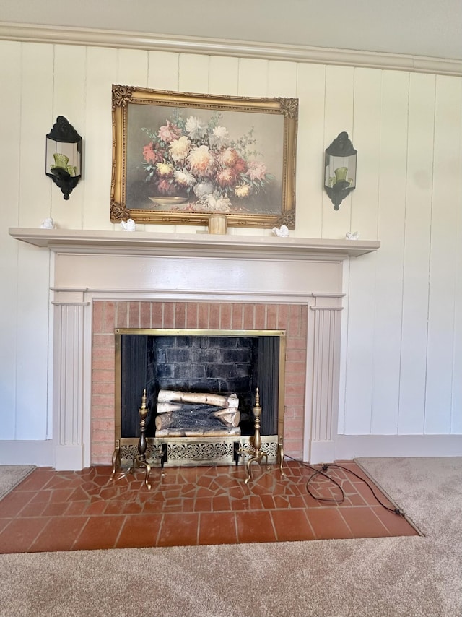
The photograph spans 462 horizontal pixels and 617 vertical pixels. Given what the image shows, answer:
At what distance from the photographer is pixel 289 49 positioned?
1.87 meters

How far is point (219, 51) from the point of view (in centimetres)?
186

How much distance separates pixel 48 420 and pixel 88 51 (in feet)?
7.58

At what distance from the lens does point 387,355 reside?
204cm

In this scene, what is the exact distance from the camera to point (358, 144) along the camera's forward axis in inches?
77.9

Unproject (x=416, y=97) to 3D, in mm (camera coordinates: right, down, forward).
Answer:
(1256, -1432, 2002)

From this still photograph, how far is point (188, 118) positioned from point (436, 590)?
260cm

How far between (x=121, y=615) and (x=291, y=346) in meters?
1.44

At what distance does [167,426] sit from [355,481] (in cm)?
119

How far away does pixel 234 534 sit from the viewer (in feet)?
4.39

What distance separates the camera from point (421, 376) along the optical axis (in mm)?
2066

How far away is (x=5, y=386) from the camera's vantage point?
1870 millimetres

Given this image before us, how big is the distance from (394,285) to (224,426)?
149cm

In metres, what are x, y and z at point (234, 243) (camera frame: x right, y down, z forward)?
(0.02, -0.36, 1.65)

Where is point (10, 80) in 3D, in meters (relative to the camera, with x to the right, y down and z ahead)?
(-1.35, -1.40, 1.81)

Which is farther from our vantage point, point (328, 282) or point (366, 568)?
point (328, 282)

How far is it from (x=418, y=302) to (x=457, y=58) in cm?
163

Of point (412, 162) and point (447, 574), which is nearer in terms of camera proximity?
point (447, 574)

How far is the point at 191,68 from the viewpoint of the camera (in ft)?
6.13

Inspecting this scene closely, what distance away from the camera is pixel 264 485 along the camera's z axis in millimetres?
1675

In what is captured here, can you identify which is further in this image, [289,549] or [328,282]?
[328,282]
